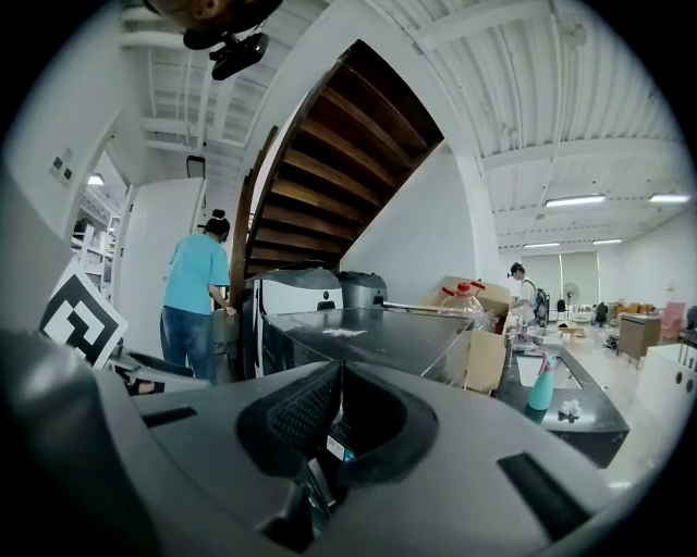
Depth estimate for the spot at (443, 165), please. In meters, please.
1.328
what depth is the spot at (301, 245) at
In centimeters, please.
188.5
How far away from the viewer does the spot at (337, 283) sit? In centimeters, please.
110.9
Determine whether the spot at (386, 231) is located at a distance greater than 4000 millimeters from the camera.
no
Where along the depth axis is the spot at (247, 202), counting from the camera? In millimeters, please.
1659
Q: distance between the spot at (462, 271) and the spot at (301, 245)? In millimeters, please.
1725
